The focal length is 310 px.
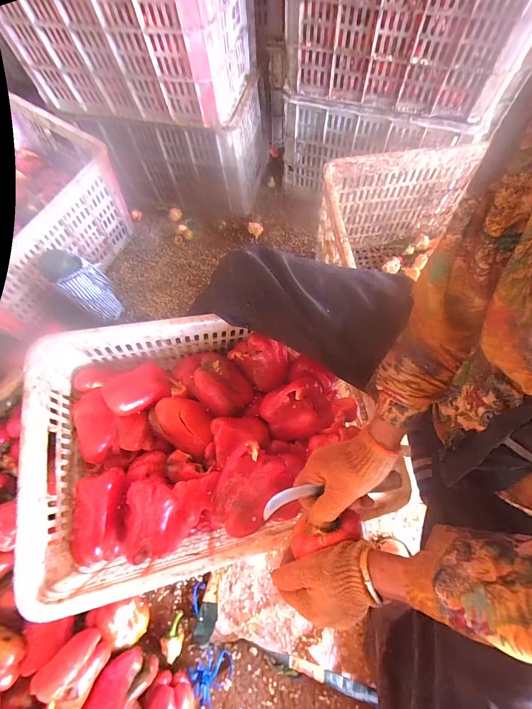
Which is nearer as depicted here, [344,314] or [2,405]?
[344,314]

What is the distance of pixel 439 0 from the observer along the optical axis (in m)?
0.542

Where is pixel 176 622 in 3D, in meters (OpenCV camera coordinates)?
(-0.178, 0.532, 0.605)

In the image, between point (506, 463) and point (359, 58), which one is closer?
point (506, 463)

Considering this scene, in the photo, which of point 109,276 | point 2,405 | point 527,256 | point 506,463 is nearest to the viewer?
point 527,256

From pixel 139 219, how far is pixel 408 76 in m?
0.844

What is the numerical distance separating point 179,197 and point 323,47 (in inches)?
21.30

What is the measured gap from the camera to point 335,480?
0.358 metres

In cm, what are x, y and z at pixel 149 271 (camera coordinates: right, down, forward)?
(-36.6, -26.1, 95.8)

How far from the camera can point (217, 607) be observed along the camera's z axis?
617 mm

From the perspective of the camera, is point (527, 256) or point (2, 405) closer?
point (527, 256)

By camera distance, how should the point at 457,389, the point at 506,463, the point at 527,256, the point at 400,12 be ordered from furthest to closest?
the point at 400,12, the point at 457,389, the point at 506,463, the point at 527,256

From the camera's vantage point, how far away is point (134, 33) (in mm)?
589

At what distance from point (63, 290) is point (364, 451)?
2.419 ft

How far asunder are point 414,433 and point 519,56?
2.502 feet

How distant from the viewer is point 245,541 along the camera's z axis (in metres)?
0.402

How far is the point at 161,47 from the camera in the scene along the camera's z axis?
605mm

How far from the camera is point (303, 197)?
999 millimetres

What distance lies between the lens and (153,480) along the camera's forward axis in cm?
48.9

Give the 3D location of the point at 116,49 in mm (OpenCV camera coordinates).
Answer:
(-306, -624, 623)

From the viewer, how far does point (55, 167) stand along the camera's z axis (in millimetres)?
922

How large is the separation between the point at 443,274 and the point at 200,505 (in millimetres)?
439

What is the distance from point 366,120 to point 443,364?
0.705 meters
